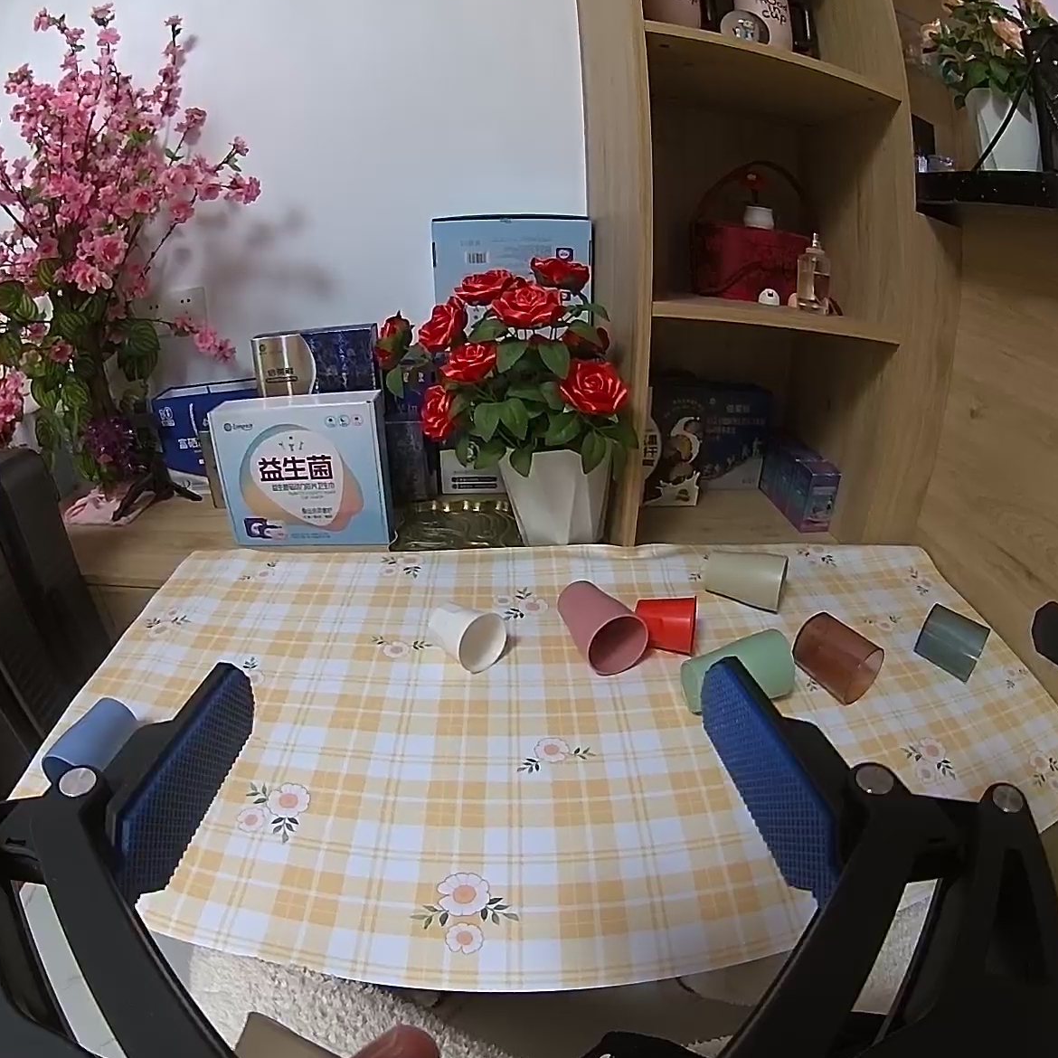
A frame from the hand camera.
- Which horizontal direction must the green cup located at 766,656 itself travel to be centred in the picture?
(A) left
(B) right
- (A) left
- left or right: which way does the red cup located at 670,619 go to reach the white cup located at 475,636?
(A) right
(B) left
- (B) left
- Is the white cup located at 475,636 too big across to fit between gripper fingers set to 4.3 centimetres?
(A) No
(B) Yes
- (B) Yes
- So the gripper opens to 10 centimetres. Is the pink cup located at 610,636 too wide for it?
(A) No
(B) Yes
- (A) No
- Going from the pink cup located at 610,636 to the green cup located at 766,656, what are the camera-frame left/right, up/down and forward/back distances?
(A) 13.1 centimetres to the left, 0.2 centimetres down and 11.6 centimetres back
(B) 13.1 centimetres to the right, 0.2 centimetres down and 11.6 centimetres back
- (B) 13.1 centimetres to the right, 0.2 centimetres down and 11.6 centimetres back
